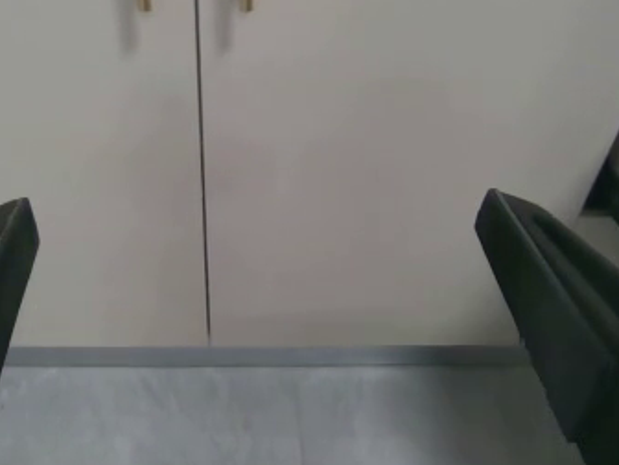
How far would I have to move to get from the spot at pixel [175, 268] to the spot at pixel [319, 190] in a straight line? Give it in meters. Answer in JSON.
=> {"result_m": 0.189}
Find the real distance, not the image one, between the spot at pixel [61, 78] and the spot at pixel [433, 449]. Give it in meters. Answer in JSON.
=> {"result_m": 0.651}
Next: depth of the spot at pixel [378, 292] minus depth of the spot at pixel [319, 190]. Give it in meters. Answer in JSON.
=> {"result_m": 0.108}
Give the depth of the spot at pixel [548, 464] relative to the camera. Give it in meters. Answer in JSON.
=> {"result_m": 0.827}
